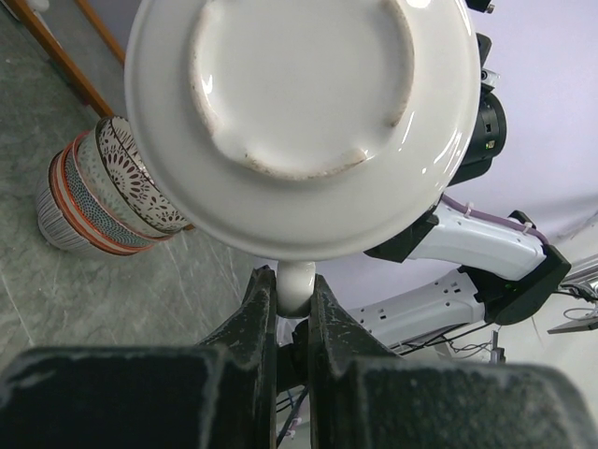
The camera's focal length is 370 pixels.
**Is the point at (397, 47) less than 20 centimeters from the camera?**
yep

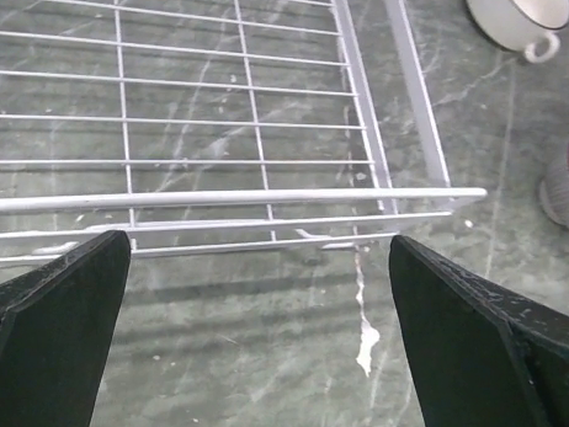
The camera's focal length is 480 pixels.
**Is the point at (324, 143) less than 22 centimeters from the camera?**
nope

